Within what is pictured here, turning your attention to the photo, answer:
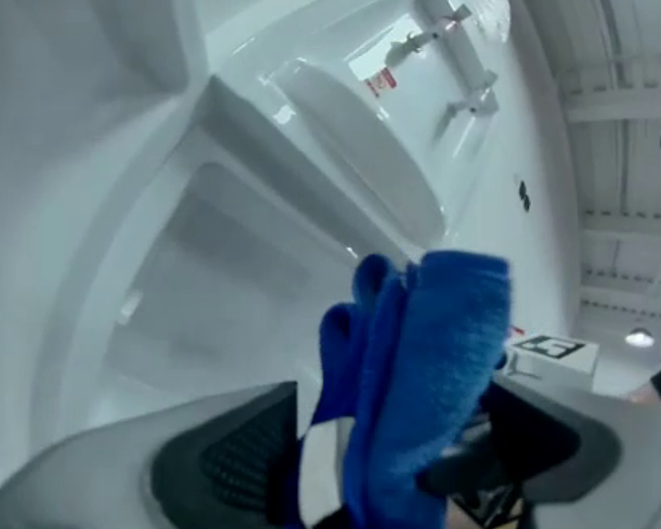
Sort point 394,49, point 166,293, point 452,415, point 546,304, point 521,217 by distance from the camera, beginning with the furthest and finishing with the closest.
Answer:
point 546,304 > point 521,217 > point 166,293 > point 394,49 > point 452,415

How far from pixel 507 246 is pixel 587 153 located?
203.1cm

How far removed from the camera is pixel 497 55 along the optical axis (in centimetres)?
82.9

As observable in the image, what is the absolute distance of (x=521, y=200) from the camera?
106.1cm

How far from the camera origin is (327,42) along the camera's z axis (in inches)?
6.77

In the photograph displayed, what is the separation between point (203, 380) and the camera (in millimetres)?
322

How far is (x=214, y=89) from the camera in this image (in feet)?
0.45

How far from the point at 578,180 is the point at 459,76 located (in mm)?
3040

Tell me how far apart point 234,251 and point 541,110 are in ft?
6.92

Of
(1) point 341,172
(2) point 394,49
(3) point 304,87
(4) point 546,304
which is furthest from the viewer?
(4) point 546,304

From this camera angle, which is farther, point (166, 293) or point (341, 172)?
point (166, 293)

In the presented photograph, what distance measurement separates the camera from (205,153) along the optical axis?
0.548ft

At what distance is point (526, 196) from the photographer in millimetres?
1092

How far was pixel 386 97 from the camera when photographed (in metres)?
0.23

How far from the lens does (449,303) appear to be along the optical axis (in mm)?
62

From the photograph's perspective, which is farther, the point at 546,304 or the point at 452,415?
the point at 546,304

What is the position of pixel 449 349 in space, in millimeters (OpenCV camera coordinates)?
(32, 24, 59)

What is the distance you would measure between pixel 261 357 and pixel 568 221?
118.21 inches

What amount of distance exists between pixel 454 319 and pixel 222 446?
69mm

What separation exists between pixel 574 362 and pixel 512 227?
1216 millimetres

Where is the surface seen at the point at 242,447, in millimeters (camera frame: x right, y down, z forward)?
(-26, 50, 58)

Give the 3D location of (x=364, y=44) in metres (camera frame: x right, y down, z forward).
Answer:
(0.025, -0.232, 0.203)

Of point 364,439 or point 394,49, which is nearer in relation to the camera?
point 364,439
